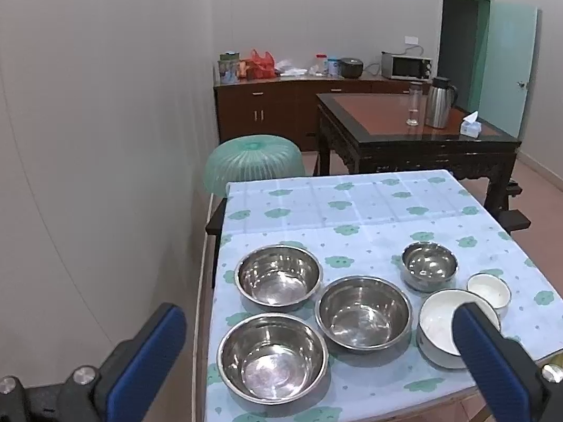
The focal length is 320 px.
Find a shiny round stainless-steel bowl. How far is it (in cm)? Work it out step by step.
Position in the image: (275, 277)
Opposite edges: (234, 278), (321, 278)
Size in pixels = 321 - 234 = 87 px
Actual size: about 17.7 cm
Depth = focal length * actual size / size in pixels = 320 * 17.7 / 87 = 65.1 cm
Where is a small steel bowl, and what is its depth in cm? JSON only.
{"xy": [272, 359], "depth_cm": 52.2}
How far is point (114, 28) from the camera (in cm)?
63.9
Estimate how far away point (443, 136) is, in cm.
146.3
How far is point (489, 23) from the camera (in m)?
3.303
